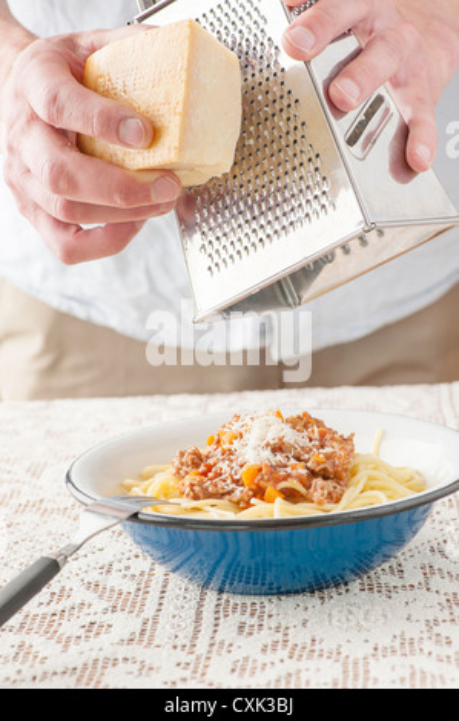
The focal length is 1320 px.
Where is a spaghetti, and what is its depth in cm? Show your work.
Location: (275, 473)
Endpoints: (125, 482), (413, 470)
Size in the image = √((413 - 125)² + (482 - 470)²) = 288 px
Actual size ≈ 16.7 cm
Distance = focal length · actual size / size in the image = 1320 · 16.7 / 288 = 76.5 cm
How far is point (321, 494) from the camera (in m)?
0.748
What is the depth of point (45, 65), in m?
0.800
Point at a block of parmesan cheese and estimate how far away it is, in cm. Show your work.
Location: (172, 100)
Endpoints: (128, 37), (224, 172)
Size in the image = √((224 - 128)² + (172 - 37)²) = 166 px
Actual size ≈ 9.4 cm
Distance = focal length · actual size / size in the image = 1320 · 9.4 / 166 = 74.7 cm
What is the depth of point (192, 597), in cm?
72.4
